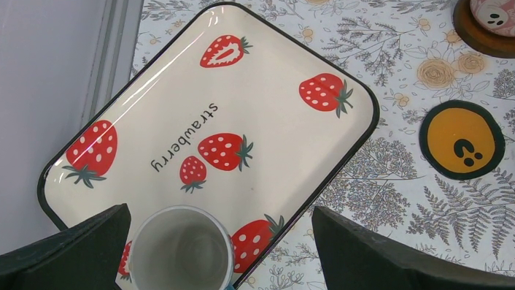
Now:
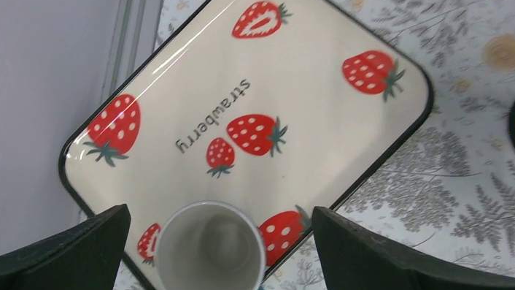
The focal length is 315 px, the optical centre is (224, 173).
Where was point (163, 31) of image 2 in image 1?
[138, 64]
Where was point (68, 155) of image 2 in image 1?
[47, 179]
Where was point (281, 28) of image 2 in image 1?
[244, 57]
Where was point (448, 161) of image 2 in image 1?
[398, 167]
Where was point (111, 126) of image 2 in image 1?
[90, 150]
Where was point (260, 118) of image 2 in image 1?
[228, 137]
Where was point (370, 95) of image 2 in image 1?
[325, 111]
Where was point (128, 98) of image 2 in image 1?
[105, 123]
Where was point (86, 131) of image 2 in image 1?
[65, 156]
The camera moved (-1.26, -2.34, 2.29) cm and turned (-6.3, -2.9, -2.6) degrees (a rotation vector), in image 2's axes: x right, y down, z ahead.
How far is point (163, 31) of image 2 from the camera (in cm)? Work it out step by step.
Match in image 1: (138, 64)
Lens distortion: small
Without the rotation = (138, 64) rotated by (6.3, 2.9, 2.6) degrees = (157, 22)
Disparity in y = 22 - 31 = -9 px, too small to triangulate
Depth ≈ 38.7 cm
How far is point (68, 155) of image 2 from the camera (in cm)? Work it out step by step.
Match in image 1: (47, 179)
Lens distortion: small
Without the rotation = (47, 179) rotated by (6.3, 2.9, 2.6) degrees = (67, 137)
Disparity in y = 137 - 155 = -18 px
Pixels from centre = 137 - 173 = -36 px
Depth = (focal length * move down - pixels from centre * move ahead) / disparity = (315 * (-2.34) - (-36) * 2.29) / (-18) = (-737.1 - (-82.44)) / (-18) = -654.66 / (-18) = 36.4 cm
